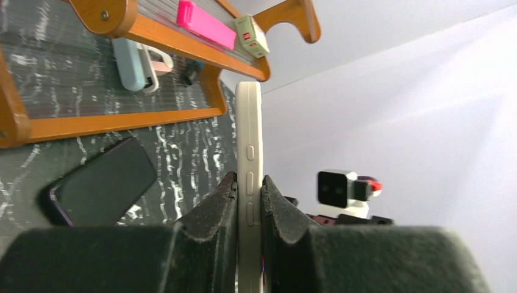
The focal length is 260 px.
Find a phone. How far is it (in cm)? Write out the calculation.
Position in the image: (248, 100)
Edge pixels: (237, 187), (261, 187)
Size in pixels = 261 − 237 = 24 px
True size ≈ 1.0 cm
Depth = focal length × true size ÷ size in pixels = 260 × 1.0 ÷ 24 = 10.8 cm
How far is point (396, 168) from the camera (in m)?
0.726
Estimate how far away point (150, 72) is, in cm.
39.5
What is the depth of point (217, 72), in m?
0.642
